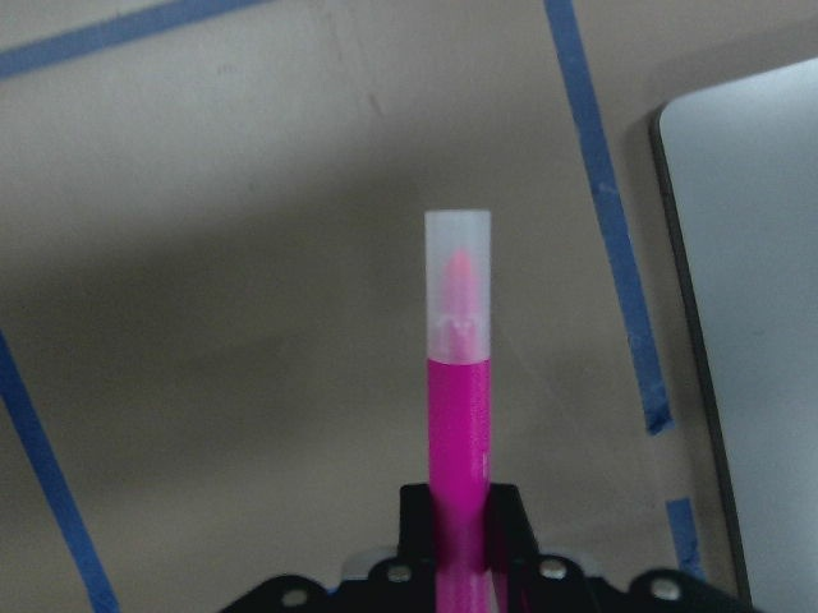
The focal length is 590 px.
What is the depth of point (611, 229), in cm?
20.3
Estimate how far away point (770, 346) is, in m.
0.20
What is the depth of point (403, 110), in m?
0.19
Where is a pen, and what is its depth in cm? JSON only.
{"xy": [458, 235], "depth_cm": 14.8}
